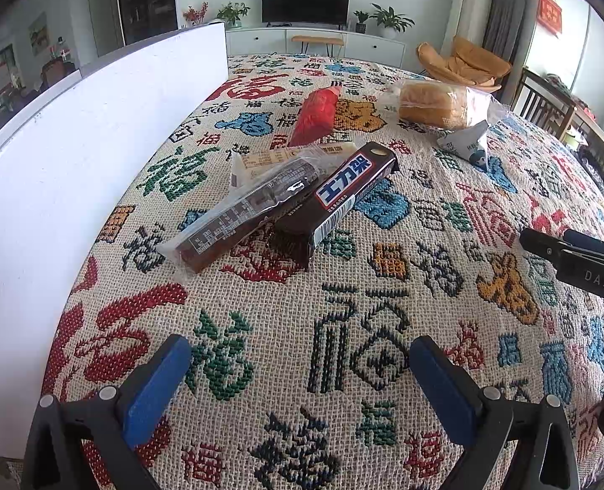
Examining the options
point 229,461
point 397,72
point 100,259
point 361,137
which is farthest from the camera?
point 397,72

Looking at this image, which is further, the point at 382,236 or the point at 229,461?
the point at 382,236

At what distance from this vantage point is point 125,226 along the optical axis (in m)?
0.15

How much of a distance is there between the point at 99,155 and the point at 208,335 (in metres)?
0.15

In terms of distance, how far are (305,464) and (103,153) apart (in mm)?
220

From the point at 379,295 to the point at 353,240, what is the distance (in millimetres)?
37

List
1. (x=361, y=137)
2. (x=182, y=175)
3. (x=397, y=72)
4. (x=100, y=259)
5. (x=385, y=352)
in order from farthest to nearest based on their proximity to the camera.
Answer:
(x=397, y=72) → (x=361, y=137) → (x=182, y=175) → (x=100, y=259) → (x=385, y=352)

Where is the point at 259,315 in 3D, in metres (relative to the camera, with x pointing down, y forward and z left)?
(0.034, 0.120, 0.020)

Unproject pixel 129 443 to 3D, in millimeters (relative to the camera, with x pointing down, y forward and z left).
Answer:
(54, 43, 48)

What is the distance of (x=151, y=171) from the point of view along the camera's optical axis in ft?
0.62

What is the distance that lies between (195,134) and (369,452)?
0.912 ft

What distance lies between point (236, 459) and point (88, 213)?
0.17 metres

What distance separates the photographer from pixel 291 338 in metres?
0.11

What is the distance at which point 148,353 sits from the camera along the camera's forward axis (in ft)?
0.34

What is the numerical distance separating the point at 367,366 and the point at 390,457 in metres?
0.05

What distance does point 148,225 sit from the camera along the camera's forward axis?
0.15 metres

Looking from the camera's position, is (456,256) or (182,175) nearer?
(456,256)

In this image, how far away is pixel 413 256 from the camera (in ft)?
0.47

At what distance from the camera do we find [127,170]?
0.17 meters

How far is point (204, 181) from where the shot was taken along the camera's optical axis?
0.585ft

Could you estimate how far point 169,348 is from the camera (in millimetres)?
88

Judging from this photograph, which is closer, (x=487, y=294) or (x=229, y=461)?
(x=229, y=461)

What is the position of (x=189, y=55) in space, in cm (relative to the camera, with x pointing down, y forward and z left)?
(-21.2, 20.8, 12.1)
